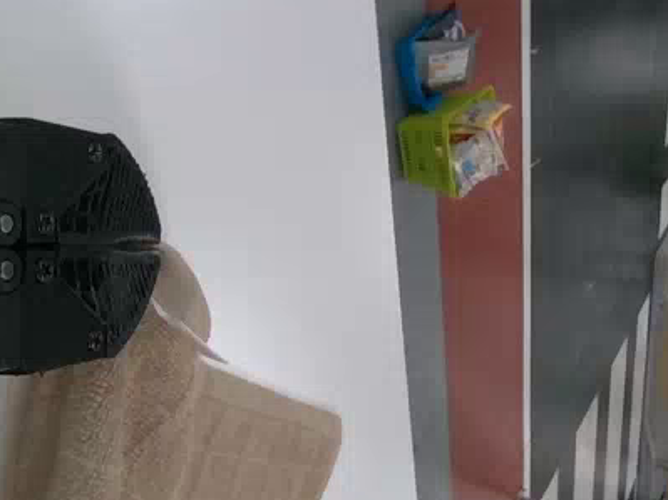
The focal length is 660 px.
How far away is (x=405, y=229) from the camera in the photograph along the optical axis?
2.145 metres

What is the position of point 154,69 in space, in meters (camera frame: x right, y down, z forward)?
(-0.079, -0.080, 0.296)

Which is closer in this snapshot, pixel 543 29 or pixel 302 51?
pixel 302 51

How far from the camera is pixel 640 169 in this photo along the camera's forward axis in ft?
16.844

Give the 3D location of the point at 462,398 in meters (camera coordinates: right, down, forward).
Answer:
(0.542, 0.624, 2.724)

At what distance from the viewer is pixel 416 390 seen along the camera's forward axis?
2356 millimetres

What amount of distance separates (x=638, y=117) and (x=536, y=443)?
2672 mm

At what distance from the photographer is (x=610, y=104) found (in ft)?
13.442

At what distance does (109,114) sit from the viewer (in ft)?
0.925

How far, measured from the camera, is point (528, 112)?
2.933 metres

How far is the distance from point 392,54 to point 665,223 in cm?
551.4

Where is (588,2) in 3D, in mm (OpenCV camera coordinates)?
(1385, -1350, 3462)

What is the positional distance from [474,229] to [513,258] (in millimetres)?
504

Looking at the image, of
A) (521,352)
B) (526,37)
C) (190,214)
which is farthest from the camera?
(521,352)

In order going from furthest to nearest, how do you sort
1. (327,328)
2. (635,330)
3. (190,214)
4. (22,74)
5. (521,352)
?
(635,330) > (521,352) > (327,328) > (190,214) > (22,74)

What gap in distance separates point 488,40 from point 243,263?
2.357 m

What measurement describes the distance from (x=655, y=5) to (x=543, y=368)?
3.086m

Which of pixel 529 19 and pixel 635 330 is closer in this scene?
pixel 529 19

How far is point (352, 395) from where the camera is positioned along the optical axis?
18.18 inches

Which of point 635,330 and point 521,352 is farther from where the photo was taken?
point 635,330

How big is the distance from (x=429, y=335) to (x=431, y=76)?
94.0cm

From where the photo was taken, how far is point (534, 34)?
2.871 metres

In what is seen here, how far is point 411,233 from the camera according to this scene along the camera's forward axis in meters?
2.170
